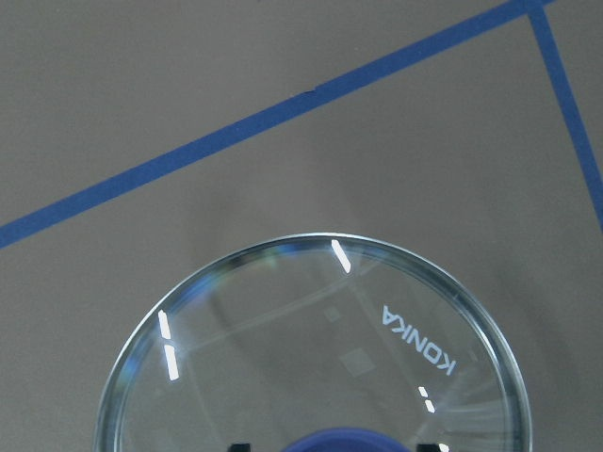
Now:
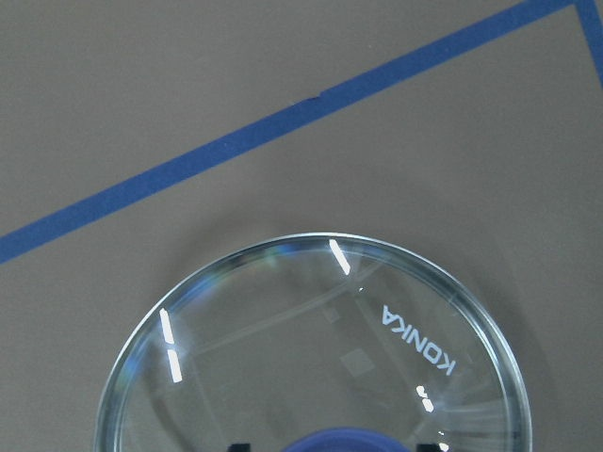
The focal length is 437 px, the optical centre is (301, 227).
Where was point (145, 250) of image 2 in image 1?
[171, 216]
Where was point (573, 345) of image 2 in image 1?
[528, 301]
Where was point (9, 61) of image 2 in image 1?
[62, 60]
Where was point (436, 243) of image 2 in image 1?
[412, 213]
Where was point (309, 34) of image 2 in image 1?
[306, 39]
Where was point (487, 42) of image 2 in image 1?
[454, 46]
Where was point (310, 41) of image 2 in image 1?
[307, 45]
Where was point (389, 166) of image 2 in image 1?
[372, 148]
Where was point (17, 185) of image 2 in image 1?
[67, 162]
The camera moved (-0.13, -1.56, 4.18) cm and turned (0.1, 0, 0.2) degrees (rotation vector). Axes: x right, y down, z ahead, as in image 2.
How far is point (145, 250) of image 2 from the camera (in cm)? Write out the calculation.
Same point in image 1: (171, 216)
Lens distortion: small
With the camera's turn undone = (171, 216) rotated by (-0.1, 0, -0.2) degrees = (171, 217)
Shift in y = 217 - 250 = -33 px
Pixels from centre = 217 - 227 = -10 px
Depth = (focal length * move down - pixels from centre * move ahead) / shift = (437 * (-1.56) - (-10) * 4.18) / (-33) = (-681.72 - (-41.8)) / (-33) = -639.92 / (-33) = 19.4 cm
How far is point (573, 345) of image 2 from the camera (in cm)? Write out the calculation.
Same point in image 1: (528, 301)
Lens distortion: small
With the camera's turn undone = (528, 301) rotated by (-0.1, 0, -0.2) degrees = (528, 301)
Shift in x = 528 - 573 = -45 px
Pixels from centre = 528 - 301 = 227 px
Depth = (focal length * move right - pixels from centre * move ahead) / shift = (437 * (-0.13) - 227 * 4.18) / (-45) = (-56.81 - 948.86) / (-45) = -1005.67 / (-45) = 22.3 cm
